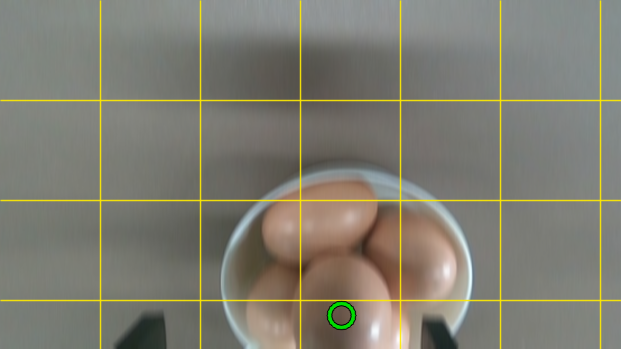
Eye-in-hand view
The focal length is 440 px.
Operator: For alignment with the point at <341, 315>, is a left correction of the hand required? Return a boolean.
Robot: false
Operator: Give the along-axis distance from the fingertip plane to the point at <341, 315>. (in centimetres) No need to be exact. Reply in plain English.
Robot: The approach-axis offset between the TCP and the point at <341, 315> is 1 centimetre.
